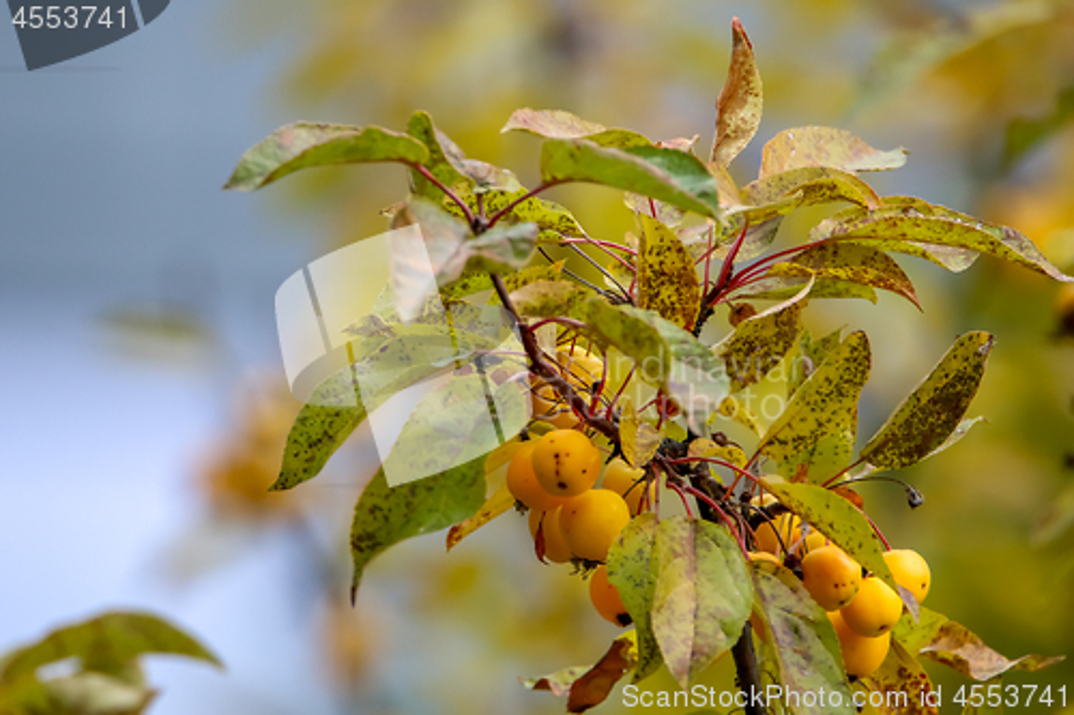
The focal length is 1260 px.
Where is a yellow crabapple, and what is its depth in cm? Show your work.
Location: (565, 462)
Edge pixels: (535, 447), (596, 477)
Apparent size = √((596 − 535)² + (477 − 447)²) = 68 px
Actual size ≈ 2.0 cm
Distance from the camera = focal length × actual size ÷ apparent size = 1260 × 2.0 ÷ 68 = 37.1 cm
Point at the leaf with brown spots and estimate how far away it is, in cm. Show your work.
Location: (699, 595)
Edge pixels: (688, 688), (701, 520)
Apparent size = √((701 − 688)² + (688 − 520)²) = 169 px
Actual size ≈ 4.7 cm
Distance from the camera = focal length × actual size ÷ apparent size = 1260 × 4.7 ÷ 169 = 35.0 cm
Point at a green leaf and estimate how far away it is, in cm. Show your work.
Location: (321, 151)
Edge pixels: (235, 168), (419, 142)
Apparent size = √((419 − 235)² + (168 − 142)²) = 186 px
Actual size ≈ 4.8 cm
Distance from the camera = focal length × actual size ÷ apparent size = 1260 × 4.8 ÷ 186 = 32.5 cm
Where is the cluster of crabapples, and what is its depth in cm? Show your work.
Location: (576, 505)
Edge pixels: (548, 432), (626, 623)
Apparent size = √((626 − 548)² + (623 − 432)²) = 206 px
Actual size ≈ 6.4 cm
Distance from the camera = focal length × actual size ÷ apparent size = 1260 × 6.4 ÷ 206 = 39.1 cm
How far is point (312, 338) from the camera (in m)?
0.417
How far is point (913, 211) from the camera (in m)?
0.393
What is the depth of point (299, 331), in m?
0.410
